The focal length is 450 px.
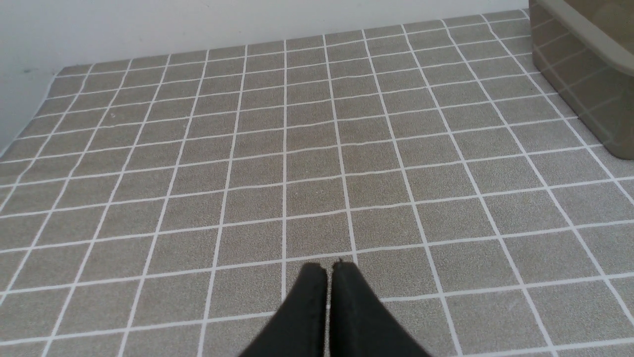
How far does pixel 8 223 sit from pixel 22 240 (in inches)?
1.09

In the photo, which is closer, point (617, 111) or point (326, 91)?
point (617, 111)

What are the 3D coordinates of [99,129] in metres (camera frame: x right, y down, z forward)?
(-0.209, -0.052, 0.427)

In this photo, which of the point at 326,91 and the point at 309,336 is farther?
the point at 326,91

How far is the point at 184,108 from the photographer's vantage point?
1.460ft

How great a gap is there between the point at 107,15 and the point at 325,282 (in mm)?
517

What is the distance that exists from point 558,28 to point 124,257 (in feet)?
1.23

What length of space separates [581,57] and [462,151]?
0.11m

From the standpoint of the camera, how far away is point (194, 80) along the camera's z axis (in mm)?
487

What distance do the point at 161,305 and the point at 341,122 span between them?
0.22 meters

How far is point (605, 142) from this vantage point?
0.34 metres

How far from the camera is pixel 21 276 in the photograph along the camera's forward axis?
11.83 inches

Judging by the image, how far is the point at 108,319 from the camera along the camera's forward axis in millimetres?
271

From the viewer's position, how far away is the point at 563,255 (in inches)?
11.08

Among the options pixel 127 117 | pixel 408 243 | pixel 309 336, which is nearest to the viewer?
pixel 309 336

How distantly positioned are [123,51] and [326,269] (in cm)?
41.1

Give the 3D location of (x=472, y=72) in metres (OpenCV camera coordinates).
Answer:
(0.155, -0.113, 0.455)

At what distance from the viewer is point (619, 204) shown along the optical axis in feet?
1.01

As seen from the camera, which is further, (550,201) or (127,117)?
(127,117)

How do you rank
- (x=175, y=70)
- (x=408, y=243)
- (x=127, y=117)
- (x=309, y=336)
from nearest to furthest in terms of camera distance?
(x=309, y=336) < (x=408, y=243) < (x=127, y=117) < (x=175, y=70)

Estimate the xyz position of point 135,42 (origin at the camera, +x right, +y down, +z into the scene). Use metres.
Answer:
(-0.217, -0.167, 0.532)

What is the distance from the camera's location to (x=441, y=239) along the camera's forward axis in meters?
0.30

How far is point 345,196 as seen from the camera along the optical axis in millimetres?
335
